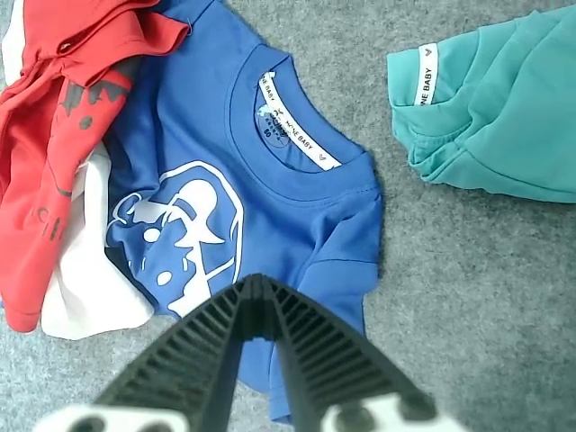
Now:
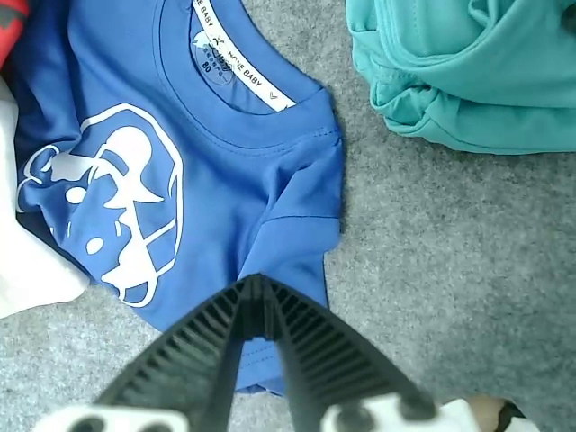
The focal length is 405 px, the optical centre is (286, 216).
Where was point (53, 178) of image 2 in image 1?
[134, 220]
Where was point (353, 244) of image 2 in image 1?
[390, 288]
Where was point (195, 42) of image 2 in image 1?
[259, 113]
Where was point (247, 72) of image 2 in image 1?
[300, 137]
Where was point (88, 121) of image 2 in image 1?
[166, 175]
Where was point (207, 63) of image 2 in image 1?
[268, 130]
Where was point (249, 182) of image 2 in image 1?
[299, 229]
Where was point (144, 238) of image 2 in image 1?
[206, 273]
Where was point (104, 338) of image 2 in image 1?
hidden
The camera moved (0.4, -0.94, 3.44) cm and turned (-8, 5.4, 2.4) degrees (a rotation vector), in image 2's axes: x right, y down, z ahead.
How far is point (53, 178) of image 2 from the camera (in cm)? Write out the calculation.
In image 1: (134, 220)
Lens distortion: small
Corrected for the turn = (134, 220) rotated by (8, -5.4, -2.4) degrees = (86, 170)
Shift in x = 86 − 53 = 33 px
Pixels from centre = 86 − 286 = -200 px
Depth = (focal length × move right − pixels from centre × move ahead) / shift = (405 × 0.4 − (-200) × 3.44) / 33 = (162 − (-688)) / 33 = 850 / 33 = 25.8 cm
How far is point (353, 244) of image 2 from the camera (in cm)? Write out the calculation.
In image 1: (390, 288)
Lens distortion: small
Corrected for the turn = (390, 288) rotated by (8, -5.4, -2.4) degrees = (351, 226)
Shift in y = 226 − 244 = -18 px
Pixels from centre = 226 − 216 = 10 px
Depth = (focal length × move down − pixels from centre × move ahead) / shift = (405 × (-0.94) − 10 × 3.44) / (-18) = (-380.7 − 34.4) / (-18) = -415.1 / (-18) = 23.1 cm
